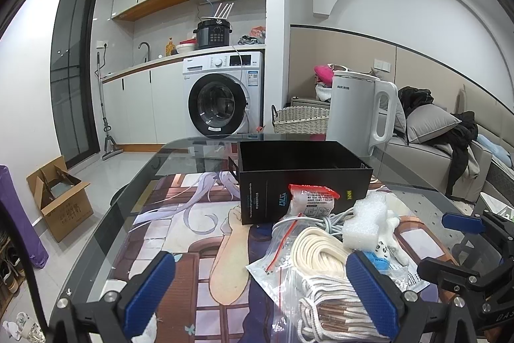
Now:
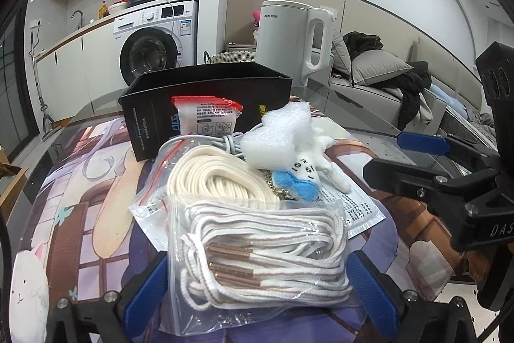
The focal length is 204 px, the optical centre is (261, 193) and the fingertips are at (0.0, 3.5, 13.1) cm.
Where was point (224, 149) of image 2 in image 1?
[324, 229]
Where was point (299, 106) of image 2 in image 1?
[379, 197]
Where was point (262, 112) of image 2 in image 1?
[349, 197]
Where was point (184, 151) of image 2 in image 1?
[298, 231]
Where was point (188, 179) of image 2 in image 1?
[304, 255]
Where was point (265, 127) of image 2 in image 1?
[358, 217]
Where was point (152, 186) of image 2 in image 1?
[275, 257]
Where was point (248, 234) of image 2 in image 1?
[344, 298]
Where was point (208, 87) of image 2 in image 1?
[312, 175]
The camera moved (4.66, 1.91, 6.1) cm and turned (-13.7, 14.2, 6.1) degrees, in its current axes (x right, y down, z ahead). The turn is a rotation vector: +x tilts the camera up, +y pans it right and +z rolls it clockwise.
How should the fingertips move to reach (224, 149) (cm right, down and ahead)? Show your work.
In image 1: (324, 229)
Lens distortion: too large to triangulate
Estimated depth ~ 17.4 cm
Right of the camera ~ -3.2 cm
Down from the camera ~ -3.9 cm
Offset = (right, down, depth) - fingertips = (-3.2, -3.9, 17.4) - (0.0, 3.5, 13.1) = (-3.2, -7.4, 4.3) cm
Between the fingers? no
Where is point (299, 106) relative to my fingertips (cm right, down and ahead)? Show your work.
In image 1: (379, 197)
Lens distortion: too large to triangulate
Estimated depth ~ 17.6 cm
Right of the camera ~ 3.5 cm
Down from the camera ~ -8.1 cm
Offset = (right, down, depth) - fingertips = (3.5, -8.1, 17.6) - (0.0, 3.5, 13.1) = (3.5, -11.6, 4.5) cm
Between the fingers? no
